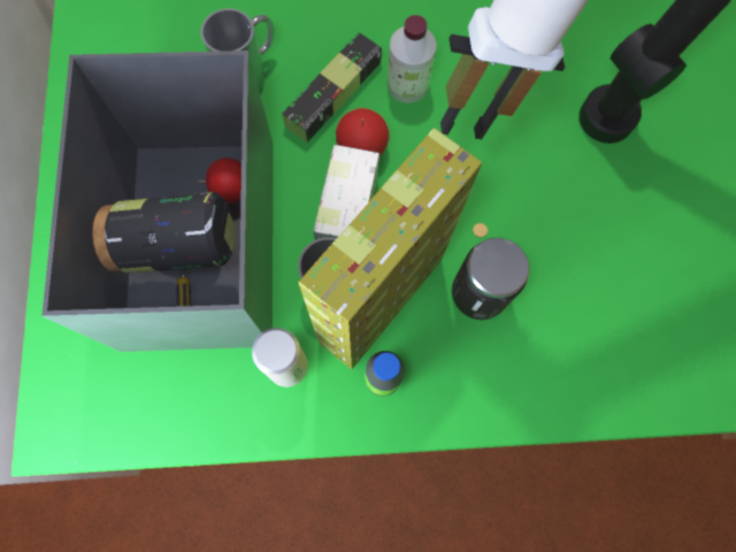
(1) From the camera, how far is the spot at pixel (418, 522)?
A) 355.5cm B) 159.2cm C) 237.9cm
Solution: B
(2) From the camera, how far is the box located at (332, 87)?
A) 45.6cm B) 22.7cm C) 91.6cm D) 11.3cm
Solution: C
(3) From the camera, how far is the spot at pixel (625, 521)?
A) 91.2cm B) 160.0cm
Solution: B
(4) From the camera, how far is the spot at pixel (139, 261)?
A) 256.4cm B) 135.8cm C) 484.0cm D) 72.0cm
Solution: D
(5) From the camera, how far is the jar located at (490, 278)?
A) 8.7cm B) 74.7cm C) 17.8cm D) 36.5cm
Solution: B
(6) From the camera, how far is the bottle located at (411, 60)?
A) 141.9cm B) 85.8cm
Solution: B
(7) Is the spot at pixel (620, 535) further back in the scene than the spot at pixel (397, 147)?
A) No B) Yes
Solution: B
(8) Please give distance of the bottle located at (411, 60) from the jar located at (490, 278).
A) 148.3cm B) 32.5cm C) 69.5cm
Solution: B
